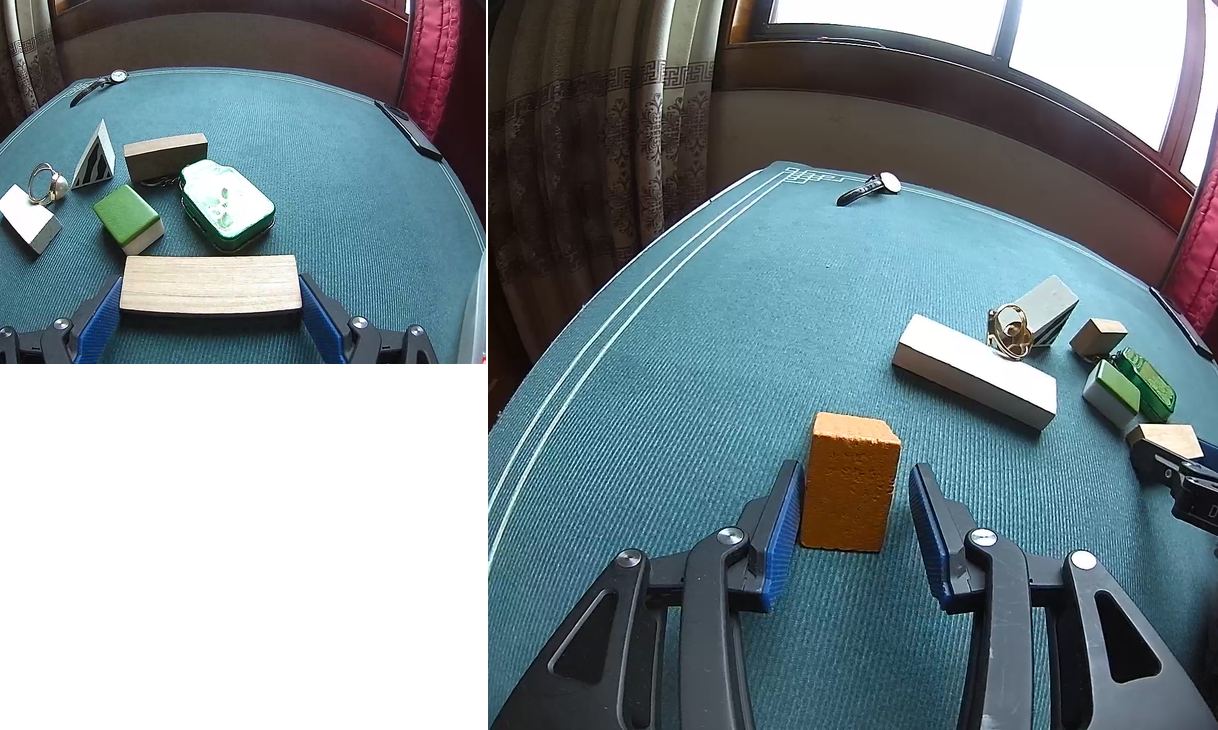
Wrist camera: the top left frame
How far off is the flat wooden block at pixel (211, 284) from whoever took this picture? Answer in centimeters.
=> 11 centimeters
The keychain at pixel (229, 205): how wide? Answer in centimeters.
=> 4 centimeters
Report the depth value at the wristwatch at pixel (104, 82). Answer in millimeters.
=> 314 millimeters
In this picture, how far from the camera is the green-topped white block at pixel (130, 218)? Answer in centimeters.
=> 12 centimeters
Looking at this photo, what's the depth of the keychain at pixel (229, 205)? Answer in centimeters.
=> 13 centimeters
